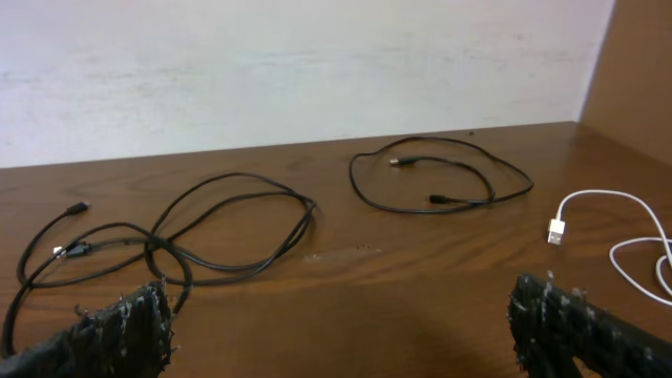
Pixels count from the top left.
Prompt: 60 centimeters forward along the gripper axis — would that still leave it short of the plug at column 557, row 227?
Response: No

Prompt: What side-to-side motion aligns the claw with the plug at column 557, row 227 (centimeters)?
Response: Right: 23.7 centimeters

